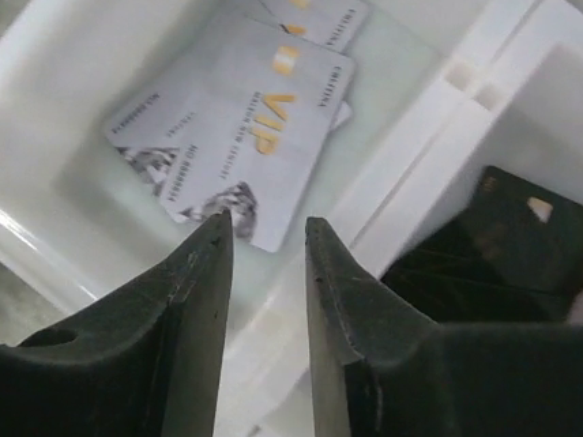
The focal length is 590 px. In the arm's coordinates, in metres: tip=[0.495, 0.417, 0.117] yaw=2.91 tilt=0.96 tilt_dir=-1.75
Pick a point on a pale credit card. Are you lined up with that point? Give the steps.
Pale credit card: at (271, 94)
Where the gripper would land if lowered straight down: (293, 218)
Error right in the picture ≈ -0.009 m
Error up in the picture ≈ 0.051 m
Picture right, in the arm's axes = (cos(yaw), sin(yaw)) = (cos(2.91), sin(2.91)) = (-0.973, 0.230)
Picture up, in the arm's axes = (-sin(yaw), cos(yaw)) = (-0.230, -0.973)
Move = error right · picture right + error up · picture up = -0.009 · (-0.973, 0.230) + 0.051 · (-0.230, -0.973) = (-0.003, -0.052) m
New position = tip + move = (0.495, 0.417) + (-0.003, -0.052) = (0.492, 0.365) m
Length of the move = √((-0.003)² + (-0.052)²) = 0.052 m
Lined up (within 0.02 m)? 0.052 ≥ 0.02, so no
